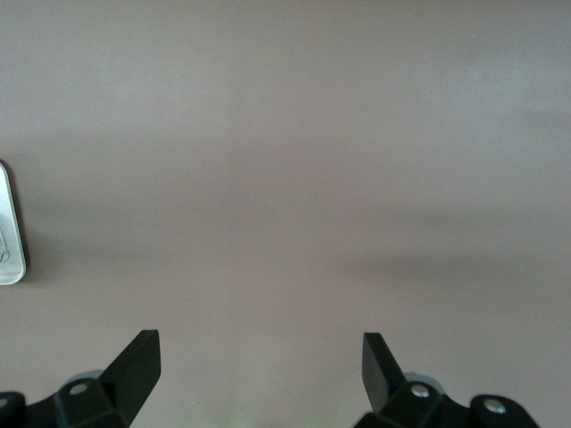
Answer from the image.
Measured from the camera, point <516, 378> is sixty-four centimetres away.
Seen from the camera, point <527, 164> lies at a depth of fifty-four centimetres.
The distance from the camera to point <153, 351> is fourteen centimetres.
Looking through the camera, point <151, 228> is about fifty-seven centimetres away.
Point <68, 139> appears at a camera distance of fifty-four centimetres.
The estimated depth of point <468, 148> from the camera is fifty-four centimetres.
